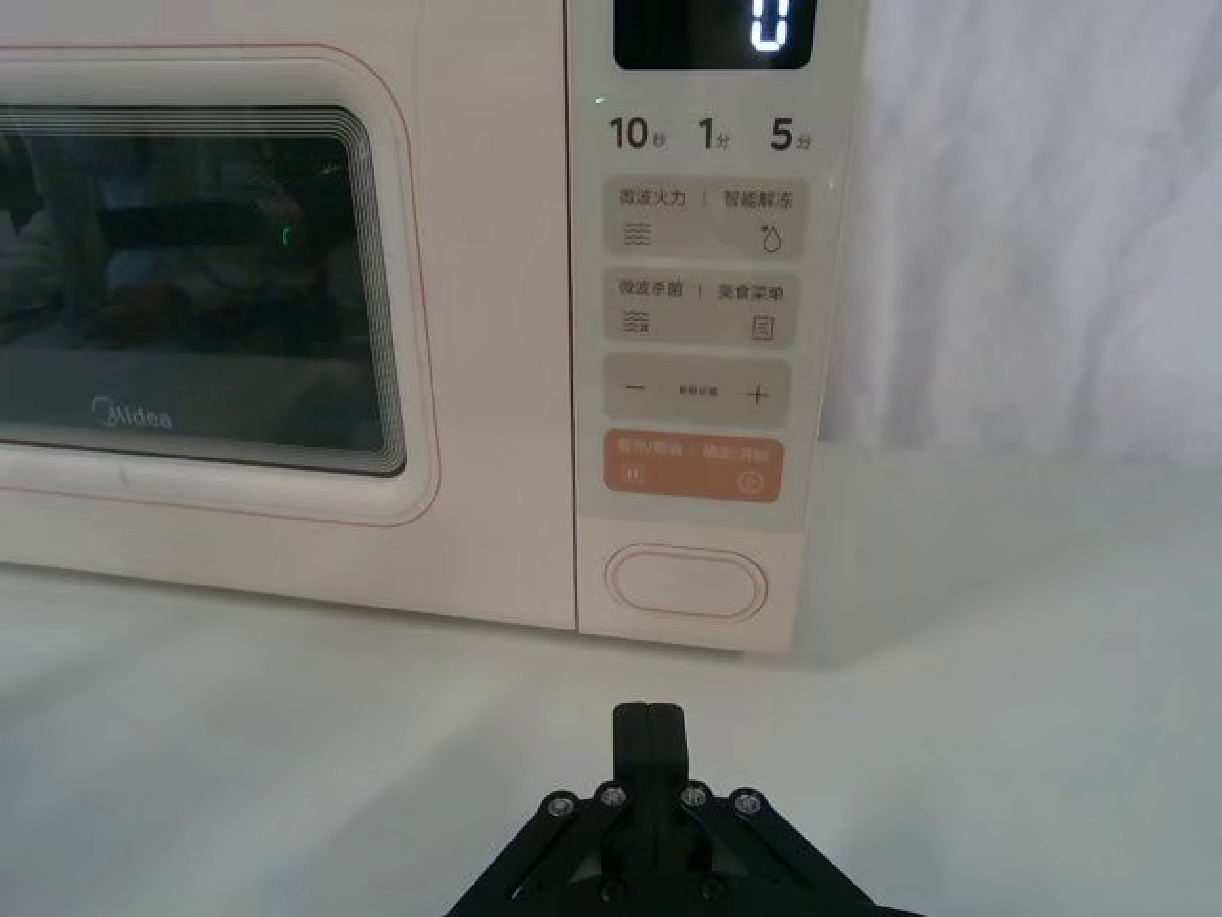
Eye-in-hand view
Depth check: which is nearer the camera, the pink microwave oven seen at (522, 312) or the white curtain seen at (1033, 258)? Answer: pink microwave oven
